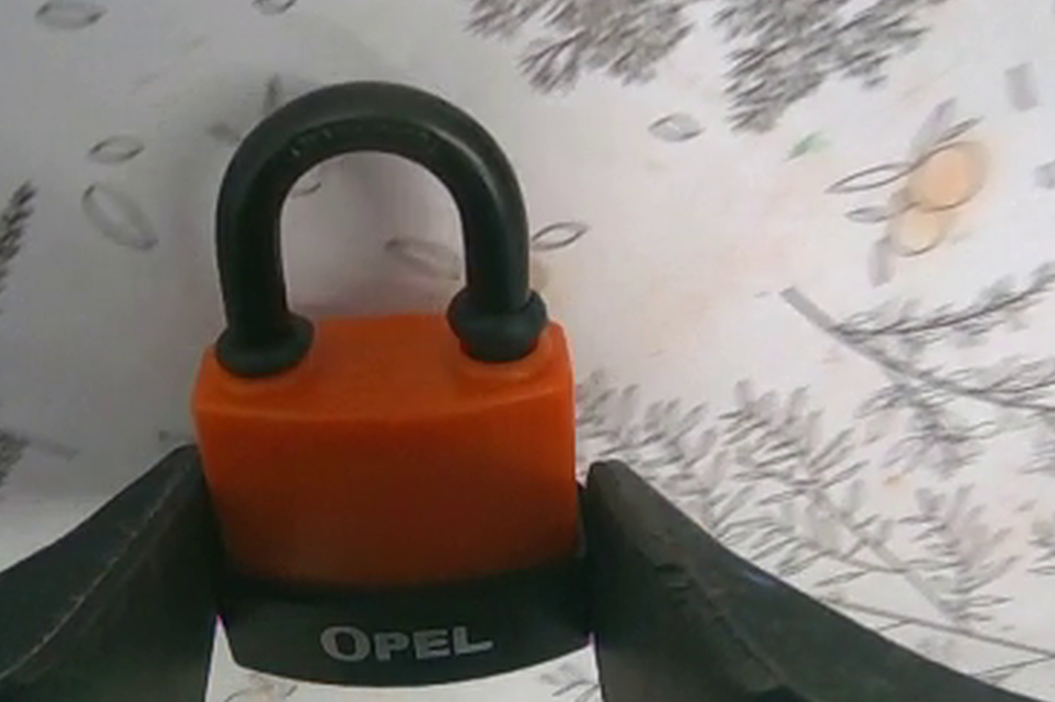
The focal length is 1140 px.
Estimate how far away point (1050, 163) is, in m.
0.15
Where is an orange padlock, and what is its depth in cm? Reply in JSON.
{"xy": [388, 455], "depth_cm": 12.1}
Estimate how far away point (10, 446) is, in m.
0.14
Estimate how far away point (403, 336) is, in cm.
13.0
